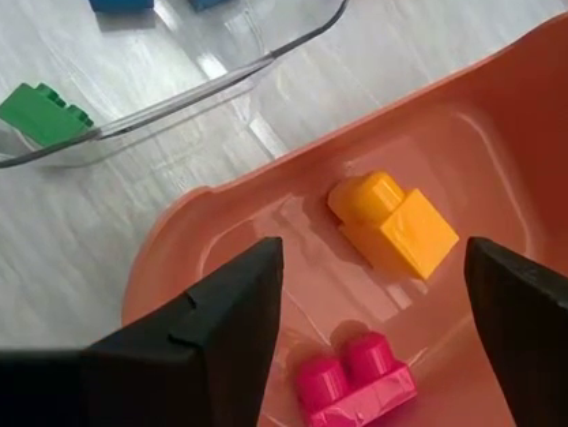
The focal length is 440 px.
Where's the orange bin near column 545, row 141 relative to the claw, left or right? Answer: Right
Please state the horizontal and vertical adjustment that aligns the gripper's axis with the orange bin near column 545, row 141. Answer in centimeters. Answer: Right: 12.9 cm, down: 2.4 cm
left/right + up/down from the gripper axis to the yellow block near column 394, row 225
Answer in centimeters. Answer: Right: 1.6 cm, down: 4.6 cm
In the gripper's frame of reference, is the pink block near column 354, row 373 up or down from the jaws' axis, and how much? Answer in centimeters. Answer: Down: 15.0 cm
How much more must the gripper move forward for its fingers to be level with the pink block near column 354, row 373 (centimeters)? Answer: 11.8 cm
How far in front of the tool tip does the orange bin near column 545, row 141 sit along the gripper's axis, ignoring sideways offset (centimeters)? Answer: 19.9 cm
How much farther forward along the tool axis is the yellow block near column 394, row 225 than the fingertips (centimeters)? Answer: 11.3 cm
